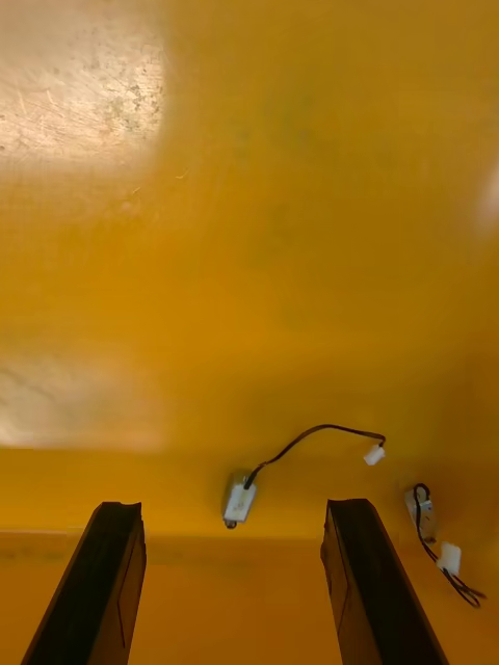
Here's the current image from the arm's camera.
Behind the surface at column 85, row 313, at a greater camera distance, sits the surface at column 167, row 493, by 0.03m.
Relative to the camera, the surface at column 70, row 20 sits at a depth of 0.12m.
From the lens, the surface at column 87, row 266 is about 0.14m away.
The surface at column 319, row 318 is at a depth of 0.15m.
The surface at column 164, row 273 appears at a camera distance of 0.15m.
